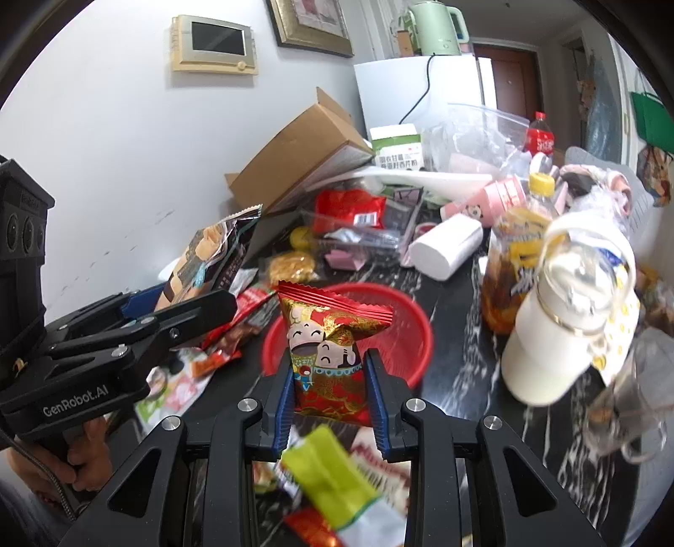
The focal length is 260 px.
**Question:** Find the yellow-green wrapper. Give the pixel, then the depth in cm.
**Answer:** (332, 476), 16.9 centimeters

**Question:** Work out which of the spot at (323, 430) and the spot at (315, 291) is closer to the camera. Reply in plain English.
**Answer:** In the depth comparison of the spot at (323, 430) and the spot at (315, 291), the closer one is the spot at (315, 291).

**Question:** What depth does the camera see the red-gold packet near (328, 354) at? Give it in cm. Reply in plain English.
**Answer:** The distance from the camera to the red-gold packet near (328, 354) is 9.8 centimeters.

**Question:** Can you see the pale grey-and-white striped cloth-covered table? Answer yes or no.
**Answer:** no

**Question:** Point to a red basket, then give the depth in cm.
**Answer:** (404, 320), 28.9 centimeters

**Question:** How far does the camera sit from the spot at (223, 149)? Give it in cm. Reply in plain English.
**Answer:** The estimated depth of the spot at (223, 149) from the camera is 46.5 centimeters.

